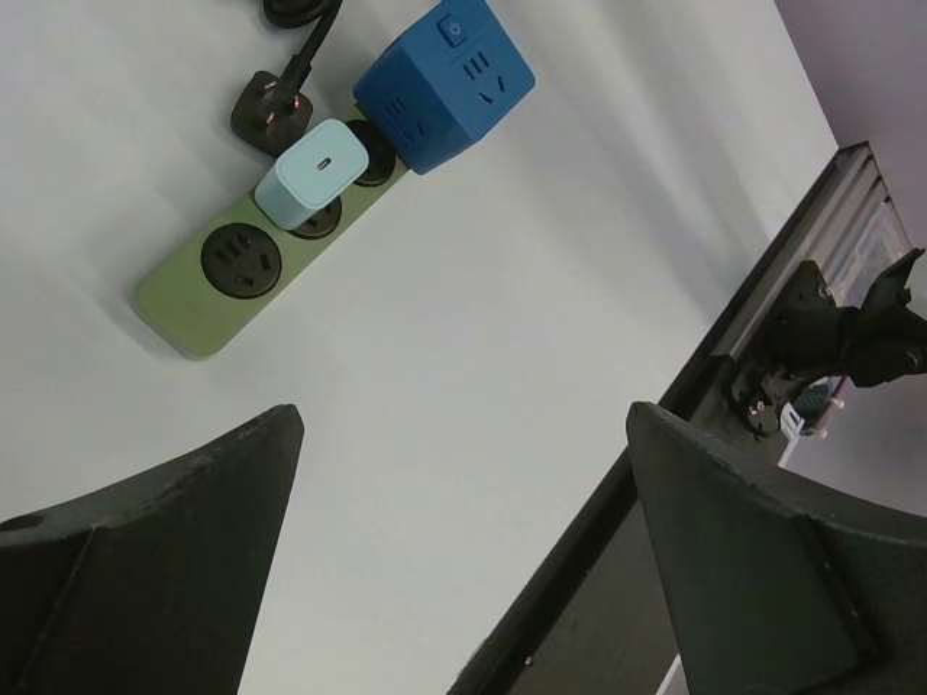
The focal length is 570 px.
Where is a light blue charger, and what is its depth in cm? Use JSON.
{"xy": [313, 173], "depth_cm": 25.0}
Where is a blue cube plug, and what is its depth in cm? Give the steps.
Location: (452, 76)
Endpoints: (384, 133), (505, 34)
Size in the image = sqrt((505 - 384)^2 + (133 - 34)^2) = 156 px
True size ≈ 8.0 cm
Depth = focal length * true size / size in the image = 570 * 8.0 / 156 = 29.2 cm
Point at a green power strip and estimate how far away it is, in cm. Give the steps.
Location: (178, 303)
Endpoints: (236, 202), (300, 271)
Size in the image = sqrt((300 - 236)^2 + (271 - 202)^2) = 94 px
True size ≈ 4.5 cm
Depth = focal length * true size / size in the image = 570 * 4.5 / 94 = 27.3 cm
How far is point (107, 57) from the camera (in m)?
0.27
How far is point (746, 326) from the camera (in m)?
0.53
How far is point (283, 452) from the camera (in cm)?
13.6
